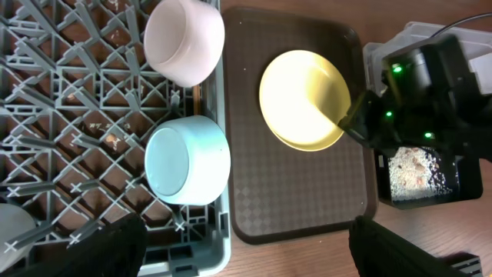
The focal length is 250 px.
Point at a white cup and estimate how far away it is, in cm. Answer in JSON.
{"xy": [185, 33], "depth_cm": 29.1}
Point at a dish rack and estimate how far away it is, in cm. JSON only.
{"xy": [88, 100], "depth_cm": 30.6}
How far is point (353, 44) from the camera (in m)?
0.522
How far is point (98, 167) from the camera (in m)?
0.346
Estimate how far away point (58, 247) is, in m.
0.318
